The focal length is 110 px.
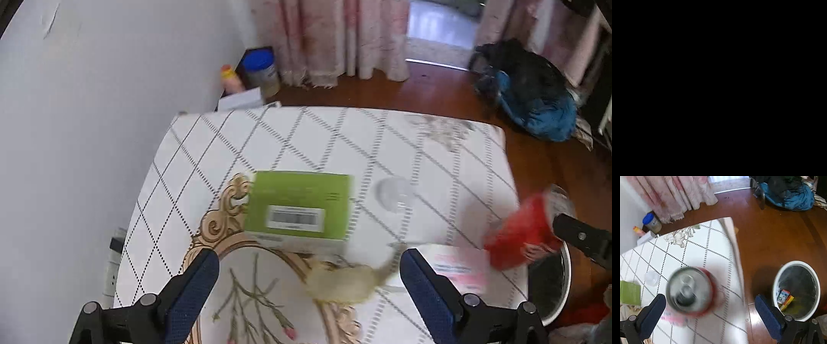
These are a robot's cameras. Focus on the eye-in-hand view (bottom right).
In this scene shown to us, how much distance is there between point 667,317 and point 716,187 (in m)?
1.321

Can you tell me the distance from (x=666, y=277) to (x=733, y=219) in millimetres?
731

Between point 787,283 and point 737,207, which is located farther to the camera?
point 737,207

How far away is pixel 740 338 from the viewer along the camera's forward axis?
172mm

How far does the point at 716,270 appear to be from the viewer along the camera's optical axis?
23.2 centimetres

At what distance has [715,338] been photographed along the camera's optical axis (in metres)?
0.175

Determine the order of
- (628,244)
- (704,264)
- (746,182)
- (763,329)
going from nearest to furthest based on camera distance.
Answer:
(704,264) < (763,329) < (628,244) < (746,182)

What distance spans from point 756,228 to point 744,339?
2.479 feet

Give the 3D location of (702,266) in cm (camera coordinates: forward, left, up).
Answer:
(23.9, 4.7, -1.4)

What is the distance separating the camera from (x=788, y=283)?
0.517 meters

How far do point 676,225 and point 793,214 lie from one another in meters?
1.102

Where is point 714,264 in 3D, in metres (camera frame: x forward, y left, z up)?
(0.237, 0.019, -0.009)

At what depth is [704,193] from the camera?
0.819 metres

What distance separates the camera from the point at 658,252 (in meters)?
0.272

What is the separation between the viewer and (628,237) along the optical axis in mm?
659

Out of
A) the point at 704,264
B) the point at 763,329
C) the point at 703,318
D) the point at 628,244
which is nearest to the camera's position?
the point at 703,318

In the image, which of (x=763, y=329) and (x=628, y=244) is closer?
(x=763, y=329)

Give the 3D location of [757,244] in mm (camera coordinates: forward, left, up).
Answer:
(726, -240, 111)

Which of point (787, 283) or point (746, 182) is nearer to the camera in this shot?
point (787, 283)

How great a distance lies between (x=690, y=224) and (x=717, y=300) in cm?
81.8

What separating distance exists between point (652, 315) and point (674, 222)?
101.3cm

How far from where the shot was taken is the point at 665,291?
0.737 ft

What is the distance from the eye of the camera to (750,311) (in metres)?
0.565
